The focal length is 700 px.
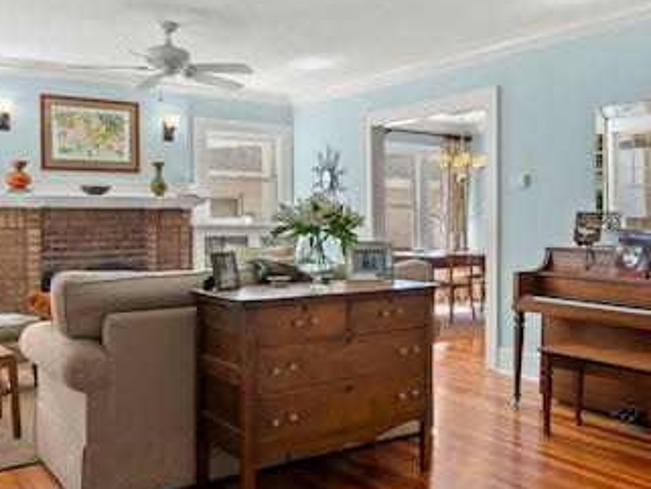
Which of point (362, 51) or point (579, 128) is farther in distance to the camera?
point (362, 51)

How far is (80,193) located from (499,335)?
414 centimetres

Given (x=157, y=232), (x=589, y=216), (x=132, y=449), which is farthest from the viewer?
(x=157, y=232)

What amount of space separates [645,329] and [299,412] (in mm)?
1952

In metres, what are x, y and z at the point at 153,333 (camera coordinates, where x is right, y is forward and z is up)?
(-0.72, 3.14, -0.38)

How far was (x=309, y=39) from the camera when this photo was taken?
220 inches

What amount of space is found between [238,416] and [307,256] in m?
0.99

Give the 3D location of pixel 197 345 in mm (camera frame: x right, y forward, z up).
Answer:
(-555, 3242, -451)

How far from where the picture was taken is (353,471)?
341 cm

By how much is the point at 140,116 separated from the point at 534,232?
4.27 metres

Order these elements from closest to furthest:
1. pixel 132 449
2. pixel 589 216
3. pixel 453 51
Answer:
1. pixel 132 449
2. pixel 589 216
3. pixel 453 51

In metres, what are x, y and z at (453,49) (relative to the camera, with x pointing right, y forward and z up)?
(1.08, 5.70, 1.64)

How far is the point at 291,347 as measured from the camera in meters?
2.95

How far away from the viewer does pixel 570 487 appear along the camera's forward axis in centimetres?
302

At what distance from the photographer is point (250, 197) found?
8.12 metres

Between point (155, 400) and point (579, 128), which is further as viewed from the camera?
point (579, 128)

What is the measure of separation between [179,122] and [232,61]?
50.0 inches

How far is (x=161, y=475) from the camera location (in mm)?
3177

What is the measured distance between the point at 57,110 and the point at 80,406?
4.54 m

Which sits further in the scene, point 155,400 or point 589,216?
point 589,216

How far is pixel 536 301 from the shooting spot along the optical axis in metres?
4.21

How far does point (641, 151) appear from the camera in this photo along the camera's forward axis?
167 inches

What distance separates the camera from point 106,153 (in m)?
7.20
